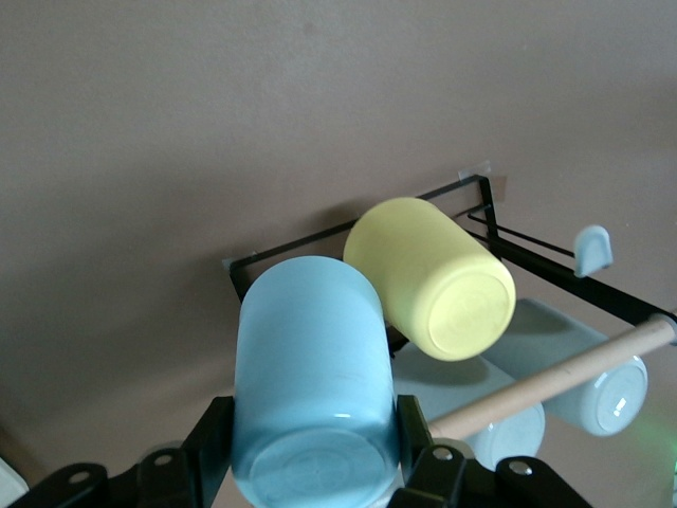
Question: Of the two, the spot at pixel column 421, row 87 and the spot at pixel column 648, row 410, which is closest to the camera?
Answer: spot at pixel column 421, row 87

Question: Of the two, the spot at pixel column 449, row 176 and the spot at pixel column 607, row 308, which is closest to the camera?
Answer: spot at pixel column 607, row 308

Question: Tell me the distance from the viewpoint to the spot at pixel column 229, row 361. Report lengths in meters. Leave out the unit.
Answer: 0.35

Question: Depth to the spot at pixel column 332, row 198, please. Report lengths in meters. Leave out the unit.
Answer: 0.33

Question: Could you work out the distance between the spot at pixel column 421, row 87 and the spot at pixel column 607, row 308 in meters? Leave out the unit.
Answer: 0.21

Question: Judging from the image, how far is the spot at pixel column 229, row 361 from the spot at pixel column 281, row 151 in meters? Leave out the unit.
Answer: 0.18

